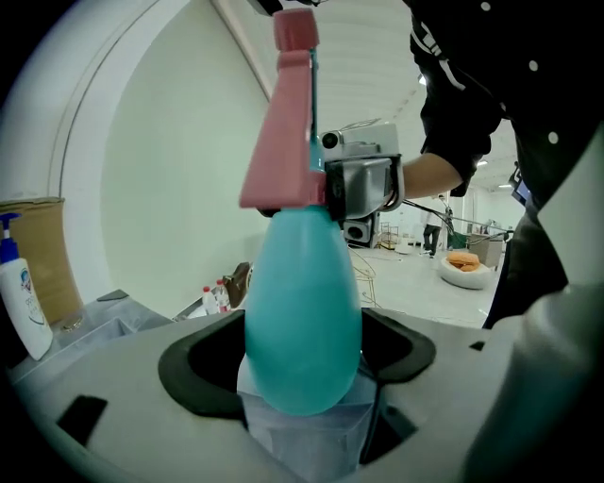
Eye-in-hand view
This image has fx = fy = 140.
Input: quick q: the surface at column 223, row 182 farther from cam than the surface at column 403, row 128? Return a boolean.
Output: false
Input: How far away from the viewer does the surface at column 303, row 253 sit?
Output: 79 millimeters
Input: How do the surface at column 189, row 195 and the surface at column 396, row 257 compare, which is closer to the camera?
Output: the surface at column 189, row 195
Input: Estimate how far from the lens the surface at column 415, row 282 is.
Output: 2035 millimeters
Input: Along the viewing direction, how far away is the surface at column 214, row 144?
Output: 721 millimeters
